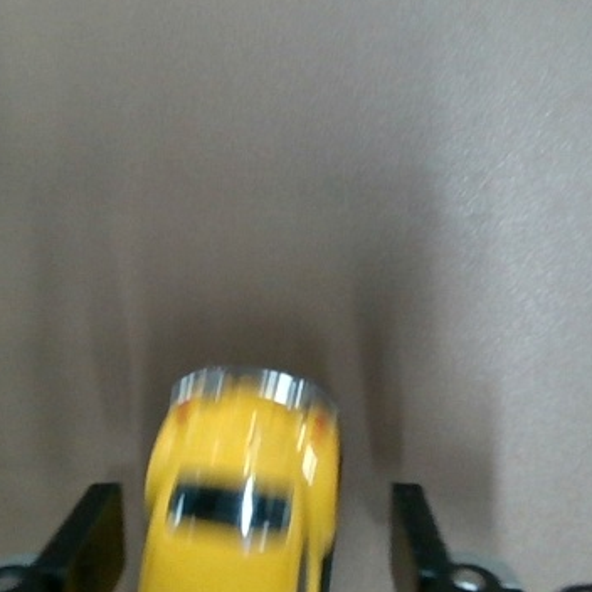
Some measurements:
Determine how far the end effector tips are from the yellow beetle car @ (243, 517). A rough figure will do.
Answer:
About 4 centimeters
